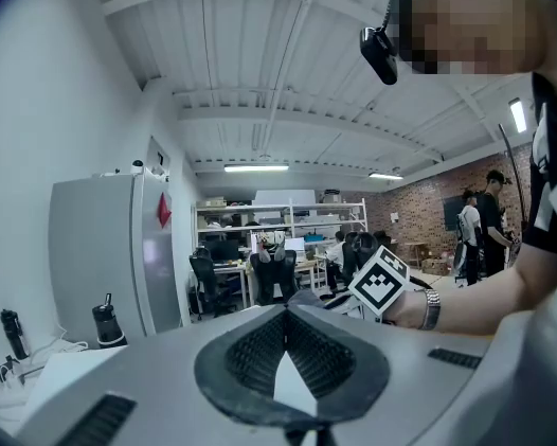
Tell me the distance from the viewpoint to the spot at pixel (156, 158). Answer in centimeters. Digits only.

124.7

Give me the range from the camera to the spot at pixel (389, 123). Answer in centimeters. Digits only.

207.0

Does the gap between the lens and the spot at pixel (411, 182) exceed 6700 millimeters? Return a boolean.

false

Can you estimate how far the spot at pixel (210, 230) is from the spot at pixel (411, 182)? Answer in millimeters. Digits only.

5310

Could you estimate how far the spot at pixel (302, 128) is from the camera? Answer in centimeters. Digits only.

239.4

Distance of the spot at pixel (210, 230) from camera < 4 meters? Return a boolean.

true

